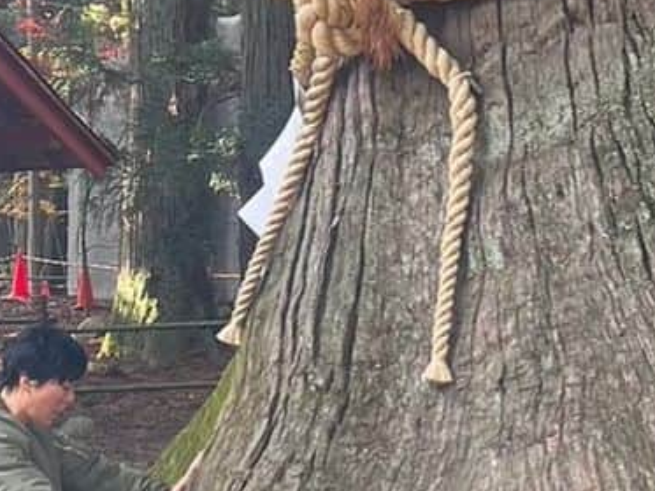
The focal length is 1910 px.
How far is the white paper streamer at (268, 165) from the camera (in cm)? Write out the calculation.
Opposite edges: (298, 107), (248, 231)
Real size ≈ 32.5 cm
Size in the image = √((298 - 248)² + (231 - 107)²) = 134 px
Distance from the camera = focal length · real size / size in the image = 1910 · 32.5 / 134 = 463.2 cm
